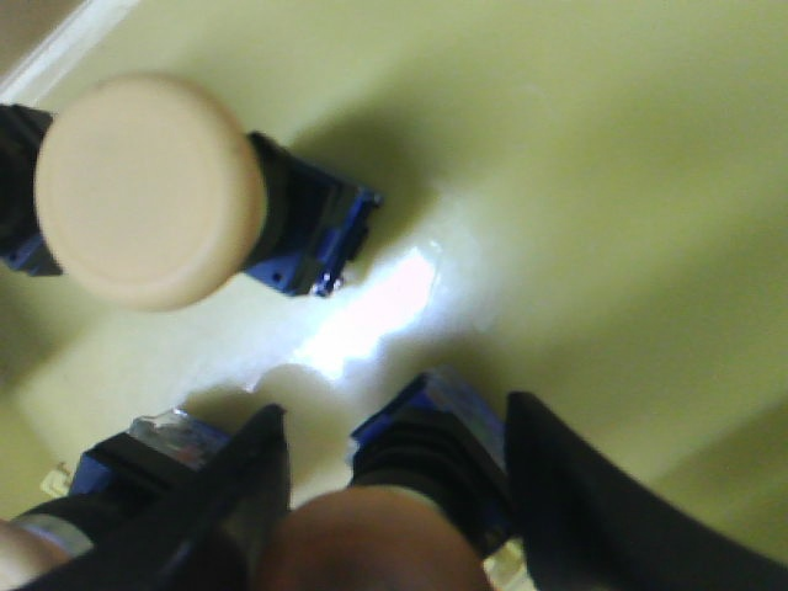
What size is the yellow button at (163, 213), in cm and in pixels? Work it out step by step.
Actual size ≈ 3.6 cm
Endpoints: (81, 98), (216, 287)
Size in the image = √((216 − 81)² + (287 − 98)²) = 232 px
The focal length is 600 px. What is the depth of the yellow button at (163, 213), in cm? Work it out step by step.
Distance from the camera = focal length × actual size / size in the image = 600 × 3.6 / 232 = 9.3 cm
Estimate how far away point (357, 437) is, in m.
0.157
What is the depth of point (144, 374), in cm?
18.3
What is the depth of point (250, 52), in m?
0.172
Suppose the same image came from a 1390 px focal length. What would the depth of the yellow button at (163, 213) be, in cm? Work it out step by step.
Distance from the camera = focal length × actual size / size in the image = 1390 × 3.6 / 232 = 21.6 cm
